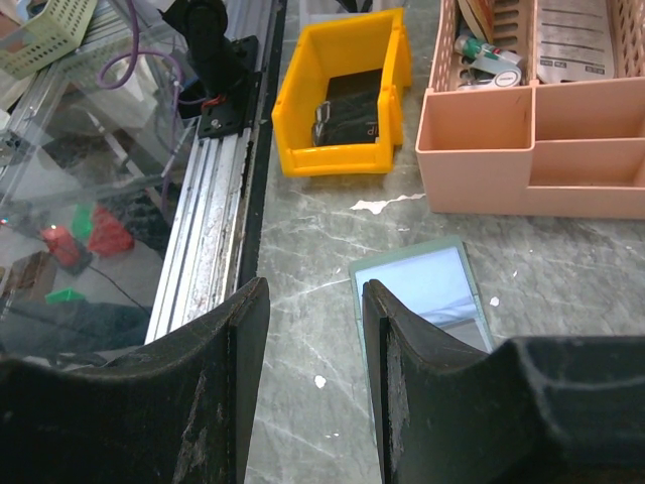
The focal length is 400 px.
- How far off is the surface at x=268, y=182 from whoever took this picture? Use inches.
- 18.5 in
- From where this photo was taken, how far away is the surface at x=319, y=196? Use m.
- 0.434 m
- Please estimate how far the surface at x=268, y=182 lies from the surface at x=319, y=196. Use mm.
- 74 mm
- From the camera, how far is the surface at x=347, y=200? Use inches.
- 16.5 in
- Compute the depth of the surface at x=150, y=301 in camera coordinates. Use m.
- 0.455 m
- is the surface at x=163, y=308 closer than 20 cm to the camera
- no
